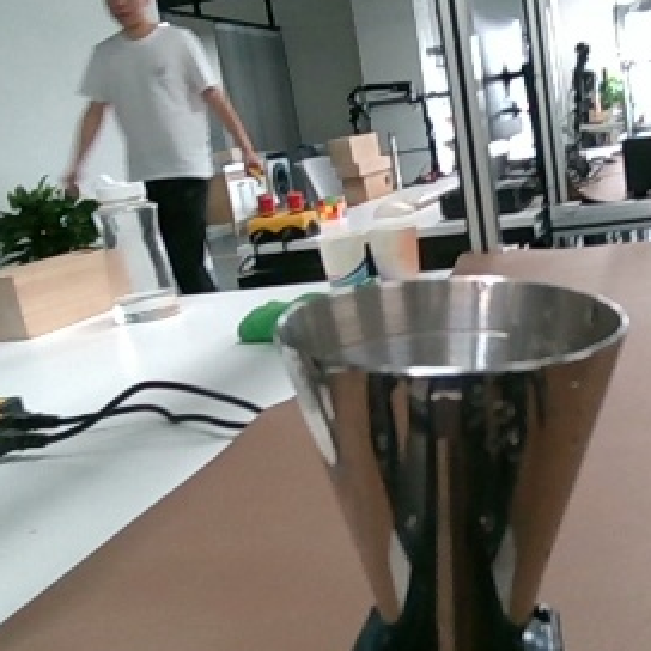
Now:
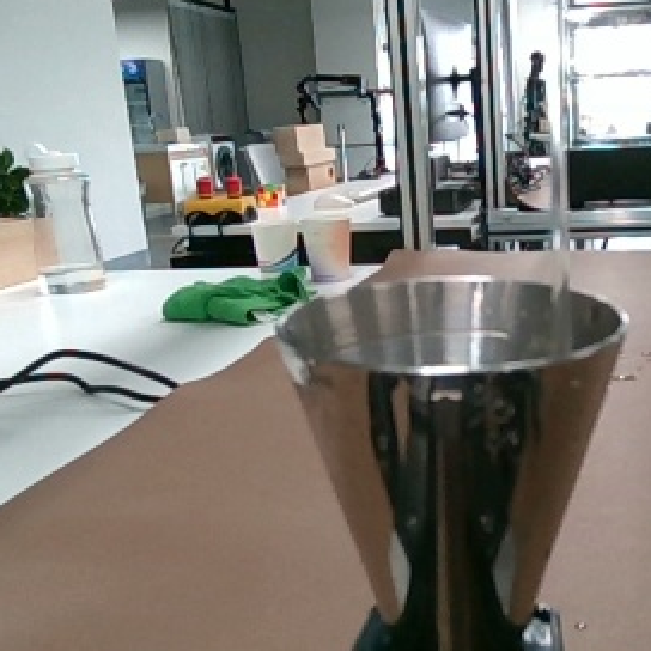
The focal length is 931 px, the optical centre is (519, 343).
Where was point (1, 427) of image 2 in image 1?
[91, 463]
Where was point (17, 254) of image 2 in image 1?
[91, 287]
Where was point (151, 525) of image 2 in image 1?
[252, 560]
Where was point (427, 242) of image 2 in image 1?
[494, 244]
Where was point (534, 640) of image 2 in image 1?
on the gripper
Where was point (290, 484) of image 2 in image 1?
hidden
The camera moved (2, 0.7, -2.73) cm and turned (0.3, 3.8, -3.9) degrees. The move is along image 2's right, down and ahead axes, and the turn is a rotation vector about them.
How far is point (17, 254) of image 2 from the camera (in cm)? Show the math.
Same point in image 1: (91, 287)
Lens distortion: small
Without the rotation = (91, 287) rotated by (-0.3, -3.8, 3.9) degrees = (19, 258)
Parallax in y = 258 − 254 = 4 px, too small to triangulate
Depth ≈ 141.4 cm
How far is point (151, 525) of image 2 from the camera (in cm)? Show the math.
Same point in image 1: (252, 560)
Lens distortion: small
Without the rotation = (252, 560) rotated by (-0.3, -3.8, 3.9) degrees = (169, 549)
Parallax in y = 549 − 525 = 24 px
Pixels from centre = 549 − 343 = 206 px
Depth = (focal length × move down − pixels from centre × move ahead) / parallax = (931 × 0.7 − 206 × (-2.73)) / 24 = (651.7 − (-562.38)) / 24 = 1214.08 / 24 = 50.6 cm
